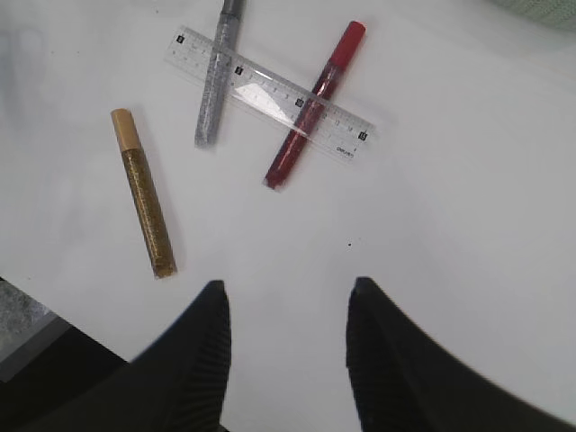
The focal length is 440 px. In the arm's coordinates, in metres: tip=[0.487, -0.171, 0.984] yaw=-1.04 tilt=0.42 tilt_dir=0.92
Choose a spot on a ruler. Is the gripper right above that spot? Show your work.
Ruler: pixel (340, 134)
Where the gripper would land: (326, 223)
Offset right in the image ≈ 0.011 m
Offset up in the image ≈ 0.062 m
Image right, in the arm's axes = (cos(yaw), sin(yaw)) = (cos(-1.04), sin(-1.04)) = (0.506, -0.862)
Image up, in the arm's axes = (-sin(yaw), cos(yaw)) = (0.862, 0.506)
Move = offset right × image right + offset up × image up = 0.011 × (0.506, -0.862) + 0.062 × (0.862, 0.506) = (0.059, 0.022) m
Goal = tip + move = (0.487, -0.171) + (0.059, 0.022) = (0.546, -0.149) m
Distance to move = √(0.059² + 0.022²) = 0.063 m
Lined up (within 0.02 m)? 0.063 ≥ 0.02, so no
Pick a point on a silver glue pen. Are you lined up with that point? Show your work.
Silver glue pen: pixel (229, 24)
Where the gripper would land: (326, 223)
Offset right in the image ≈ -0.069 m
Offset up in the image ≈ 0.144 m
Image right, in the arm's axes = (cos(yaw), sin(yaw)) = (cos(-1.04), sin(-1.04)) = (0.506, -0.862)
Image up, in the arm's axes = (-sin(yaw), cos(yaw)) = (0.862, 0.506)
Move = offset right × image right + offset up × image up = -0.069 × (0.506, -0.862) + 0.144 × (0.862, 0.506) = (0.089, 0.132) m
Goal = tip + move = (0.487, -0.171) + (0.089, 0.132) = (0.576, -0.039) m
Distance to move = √(0.089² + 0.132²) = 0.159 m
Lined up (within 0.02 m)? 0.159 ≥ 0.02, so no
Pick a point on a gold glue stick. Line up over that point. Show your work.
Gold glue stick: pixel (147, 202)
Where the gripper would land: (326, 223)
Offset right in the image ≈ -0.131 m
Offset up in the image ≈ 0.016 m
Image right, in the arm's axes = (cos(yaw), sin(yaw)) = (cos(-1.04), sin(-1.04)) = (0.506, -0.862)
Image up, in the arm's axes = (-sin(yaw), cos(yaw)) = (0.862, 0.506)
Move = offset right × image right + offset up × image up = -0.131 × (0.506, -0.862) + 0.016 × (0.862, 0.506) = (-0.052, 0.121) m
Goal = tip + move = (0.487, -0.171) + (-0.052, 0.121) = (0.435, -0.050) m
Distance to move = √((-0.052)² + 0.121²) = 0.132 m
Lined up to begin with (within 0.02 m)? 0.132 ≥ 0.02, so no
